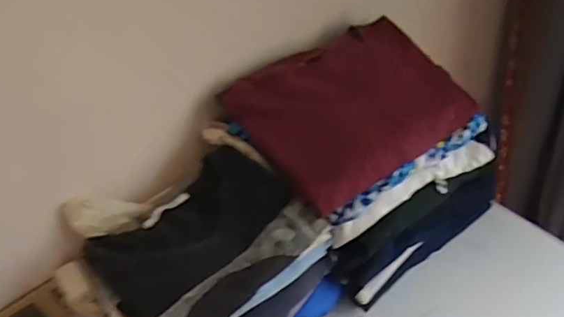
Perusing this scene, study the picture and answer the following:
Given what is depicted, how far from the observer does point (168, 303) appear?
526 mm

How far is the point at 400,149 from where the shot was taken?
0.600 meters

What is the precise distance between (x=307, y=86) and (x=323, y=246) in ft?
0.650

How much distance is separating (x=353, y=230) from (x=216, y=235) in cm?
16.8

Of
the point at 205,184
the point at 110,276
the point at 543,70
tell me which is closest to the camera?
the point at 110,276

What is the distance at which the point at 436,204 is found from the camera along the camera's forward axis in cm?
66.8

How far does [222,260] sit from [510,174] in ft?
2.583

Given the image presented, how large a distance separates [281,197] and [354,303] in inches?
8.68

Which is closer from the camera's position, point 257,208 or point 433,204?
point 257,208

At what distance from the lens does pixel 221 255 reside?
55.9cm

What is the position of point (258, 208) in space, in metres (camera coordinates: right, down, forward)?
(-0.026, 0.058, 0.584)

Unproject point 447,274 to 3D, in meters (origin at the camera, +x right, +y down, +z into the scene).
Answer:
(0.254, 0.179, 0.744)

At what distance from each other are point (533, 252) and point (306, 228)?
0.395 meters

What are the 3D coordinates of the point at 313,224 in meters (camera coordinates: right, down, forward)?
(0.037, 0.077, 0.581)

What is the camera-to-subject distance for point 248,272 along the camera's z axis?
0.539 meters

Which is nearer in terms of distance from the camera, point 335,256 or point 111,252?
point 111,252

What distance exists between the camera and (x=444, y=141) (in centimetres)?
62.3

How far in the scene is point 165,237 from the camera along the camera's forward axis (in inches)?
23.03

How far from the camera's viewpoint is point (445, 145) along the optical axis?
62.5cm

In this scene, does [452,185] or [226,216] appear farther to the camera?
[452,185]

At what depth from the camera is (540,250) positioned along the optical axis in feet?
2.391

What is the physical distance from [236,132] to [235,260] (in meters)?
0.172

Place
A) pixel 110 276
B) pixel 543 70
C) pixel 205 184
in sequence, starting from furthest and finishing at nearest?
pixel 543 70 > pixel 205 184 > pixel 110 276
